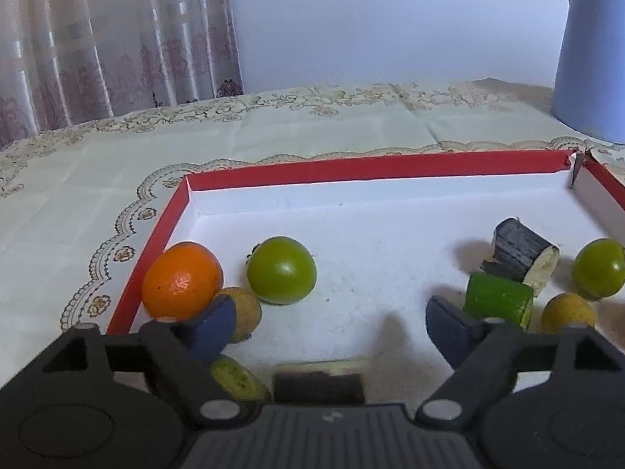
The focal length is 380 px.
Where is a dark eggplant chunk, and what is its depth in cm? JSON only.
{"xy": [320, 383], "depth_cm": 12.3}
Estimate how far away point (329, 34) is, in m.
1.058
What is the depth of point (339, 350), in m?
0.174
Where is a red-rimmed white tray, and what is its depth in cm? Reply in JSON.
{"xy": [368, 167], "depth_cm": 26.7}
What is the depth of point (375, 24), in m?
1.000
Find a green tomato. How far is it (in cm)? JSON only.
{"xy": [281, 269], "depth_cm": 18.5}
